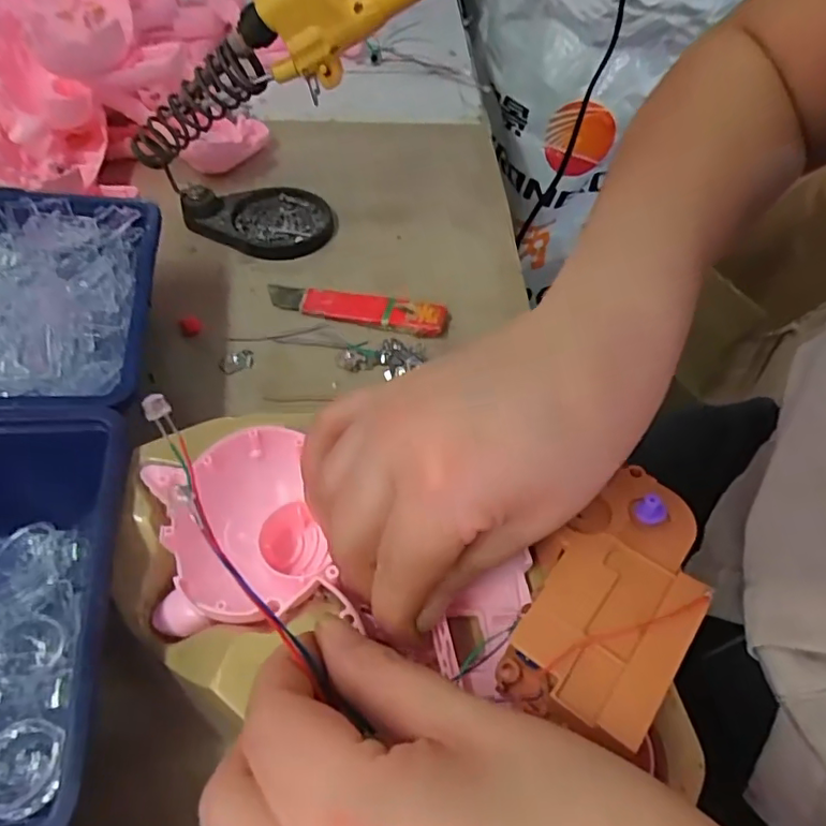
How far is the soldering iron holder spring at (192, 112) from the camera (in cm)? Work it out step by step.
Edges: (255, 52), (143, 165)
True size across the view ≈ 9.1 cm
Apparent size = √((255 - 143)² + (165 - 52)²) = 159 px
Focal length ≈ 610 px
Distance = focal length × true size / apparent size = 610 × 9.1 / 159 = 34.9 cm
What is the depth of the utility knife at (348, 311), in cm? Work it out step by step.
Edges: (270, 299), (449, 322)
True size across the view ≈ 10.5 cm
Apparent size = √((449 - 270)² + (322 - 299)²) = 180 px
Distance = focal length × true size / apparent size = 610 × 10.5 / 180 = 35.6 cm
